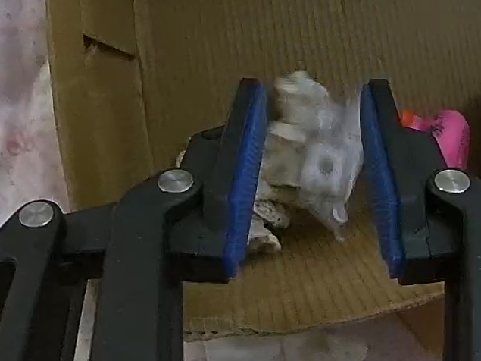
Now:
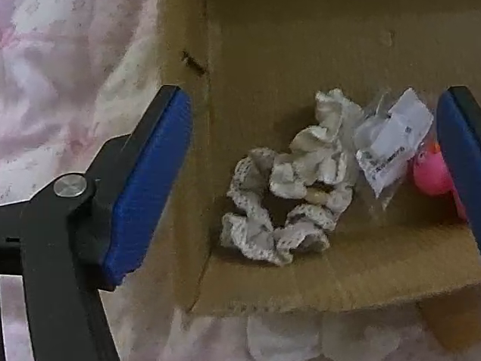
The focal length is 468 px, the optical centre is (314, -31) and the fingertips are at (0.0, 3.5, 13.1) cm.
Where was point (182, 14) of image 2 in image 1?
out of view
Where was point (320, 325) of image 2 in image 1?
[278, 336]
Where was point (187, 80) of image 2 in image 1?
[101, 67]
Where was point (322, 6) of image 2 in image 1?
out of view
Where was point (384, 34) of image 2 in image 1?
out of view
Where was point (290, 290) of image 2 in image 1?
[227, 310]
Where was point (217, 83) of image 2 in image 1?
[149, 69]
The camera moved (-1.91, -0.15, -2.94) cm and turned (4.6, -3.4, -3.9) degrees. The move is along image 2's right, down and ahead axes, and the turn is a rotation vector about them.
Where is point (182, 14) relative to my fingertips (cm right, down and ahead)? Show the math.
Match in image 1: out of view, so can't triangulate
Estimated depth ≈ 18.1 cm
Right of the camera ≈ -5.3 cm
Down from the camera ≈ 1.8 cm
From the fingertips = (right, down, depth) - fingertips = (-5.3, 1.8, 18.1) - (0.0, 3.5, 13.1) = (-5.3, -1.7, 5.0) cm
Between the fingers? no
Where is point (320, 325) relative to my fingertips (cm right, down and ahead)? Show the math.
Match in image 1: (278, 336)
Lens distortion: large, but it mostly cancels out here
With the camera's turn undone = (278, 336) rotated by (-4.6, 3.4, 3.9) degrees = (276, 396)
Parallax in y = 396 - 325 = 71 px
Pixels from centre = 396 - (-31) = 427 px
Depth = (focal length · move down - pixels from centre · move ahead) / parallax = (468 · (-0.15) - 427 · (-2.94)) / 71 = (-70.2 - (-1255.38)) / 71 = 1185.18 / 71 = 16.7 cm
Right of the camera ≈ 0.3 cm
Down from the camera ≈ 16.1 cm
From the fingertips = (right, down, depth) - fingertips = (0.3, 16.1, 16.7) - (0.0, 3.5, 13.1) = (0.3, 12.6, 3.6) cm
Between the fingers? no
